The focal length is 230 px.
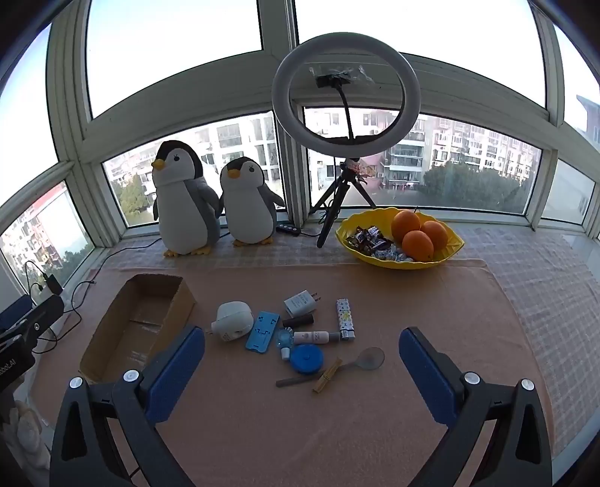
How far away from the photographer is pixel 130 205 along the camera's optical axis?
65.2cm

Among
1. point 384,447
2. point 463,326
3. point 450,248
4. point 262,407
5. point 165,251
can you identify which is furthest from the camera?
point 165,251

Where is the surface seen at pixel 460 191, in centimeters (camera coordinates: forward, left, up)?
(57.4, -49.4, 21.4)

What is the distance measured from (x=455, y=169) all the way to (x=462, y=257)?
10.73 inches

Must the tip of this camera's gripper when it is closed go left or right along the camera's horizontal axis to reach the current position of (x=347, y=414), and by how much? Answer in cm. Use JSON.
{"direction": "right", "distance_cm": 6.2}

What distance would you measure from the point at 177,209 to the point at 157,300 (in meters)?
0.222

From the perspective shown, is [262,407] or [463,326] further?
[463,326]

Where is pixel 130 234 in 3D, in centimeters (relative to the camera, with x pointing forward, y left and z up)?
(68.1, 62.9, 9.5)

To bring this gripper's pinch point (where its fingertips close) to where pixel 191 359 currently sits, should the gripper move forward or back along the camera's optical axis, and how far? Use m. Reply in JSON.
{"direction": "back", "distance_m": 0.040}

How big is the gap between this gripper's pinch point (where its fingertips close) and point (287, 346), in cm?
23.6

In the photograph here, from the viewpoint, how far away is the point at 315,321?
38.7 cm

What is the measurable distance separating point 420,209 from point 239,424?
2.250 feet

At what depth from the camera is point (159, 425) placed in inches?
9.40

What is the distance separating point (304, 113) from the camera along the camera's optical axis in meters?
0.468

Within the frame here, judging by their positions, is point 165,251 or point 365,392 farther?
point 165,251

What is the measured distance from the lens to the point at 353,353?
33.3 cm

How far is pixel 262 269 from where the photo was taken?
50.2 cm

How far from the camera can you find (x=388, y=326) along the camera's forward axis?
14.24 inches

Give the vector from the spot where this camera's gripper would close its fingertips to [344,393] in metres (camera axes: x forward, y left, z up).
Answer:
(0.155, -0.060, -0.152)

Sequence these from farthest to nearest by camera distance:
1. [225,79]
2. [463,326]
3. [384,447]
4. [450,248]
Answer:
1. [450,248]
2. [225,79]
3. [463,326]
4. [384,447]

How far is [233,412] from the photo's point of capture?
269 millimetres

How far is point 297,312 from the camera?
0.384 meters

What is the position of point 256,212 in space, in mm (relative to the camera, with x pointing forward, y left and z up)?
(521, 104, 111)

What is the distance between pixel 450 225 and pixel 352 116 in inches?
16.59

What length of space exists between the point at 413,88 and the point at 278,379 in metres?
0.509

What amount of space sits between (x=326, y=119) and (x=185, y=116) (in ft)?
1.119
